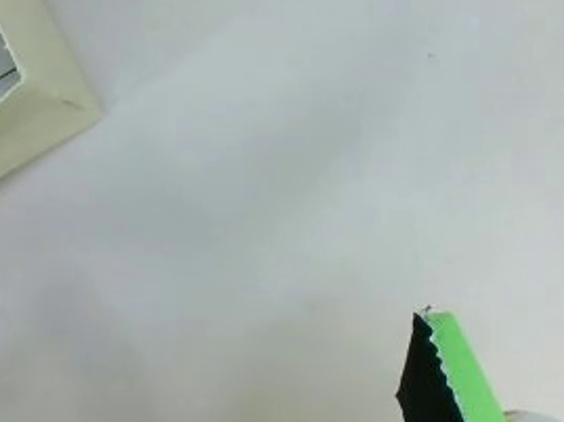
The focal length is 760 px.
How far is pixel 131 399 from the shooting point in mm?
238

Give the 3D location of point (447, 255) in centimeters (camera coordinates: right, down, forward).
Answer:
(5.4, 1.4, 24.3)

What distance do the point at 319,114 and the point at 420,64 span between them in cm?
3.7

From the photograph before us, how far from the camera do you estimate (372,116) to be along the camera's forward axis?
0.792 feet

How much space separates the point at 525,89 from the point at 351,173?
0.07 meters

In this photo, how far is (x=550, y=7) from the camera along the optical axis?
0.801 ft

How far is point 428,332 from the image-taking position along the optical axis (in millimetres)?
131

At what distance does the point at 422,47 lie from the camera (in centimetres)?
24.2

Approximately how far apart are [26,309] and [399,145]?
0.432ft

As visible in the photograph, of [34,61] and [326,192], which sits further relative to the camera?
[326,192]

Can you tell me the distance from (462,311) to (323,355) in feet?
0.15

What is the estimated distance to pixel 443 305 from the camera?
0.795 feet

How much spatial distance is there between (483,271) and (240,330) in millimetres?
81

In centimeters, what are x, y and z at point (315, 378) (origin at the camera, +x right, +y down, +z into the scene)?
(1.2, 5.4, 24.1)

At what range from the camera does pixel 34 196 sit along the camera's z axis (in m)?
0.24

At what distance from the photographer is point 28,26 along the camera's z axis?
0.20 m

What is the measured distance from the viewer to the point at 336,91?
24.1 centimetres

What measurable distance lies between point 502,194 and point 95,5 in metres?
0.15

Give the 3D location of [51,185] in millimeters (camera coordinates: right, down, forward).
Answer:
(-74, -8, 237)
